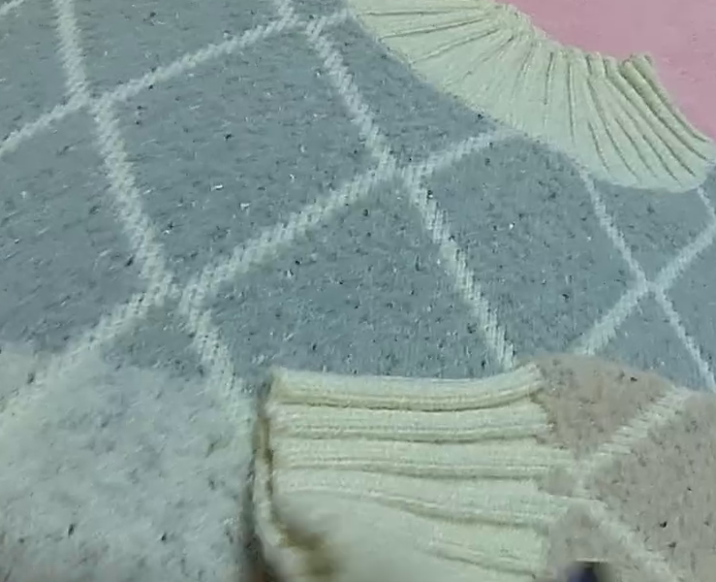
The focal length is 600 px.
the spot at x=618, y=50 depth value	10.0in.
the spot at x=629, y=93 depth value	9.0in.
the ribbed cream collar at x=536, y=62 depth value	8.4in.
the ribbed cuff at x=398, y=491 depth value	4.6in.
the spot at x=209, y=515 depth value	4.4in.
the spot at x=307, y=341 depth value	5.3in.
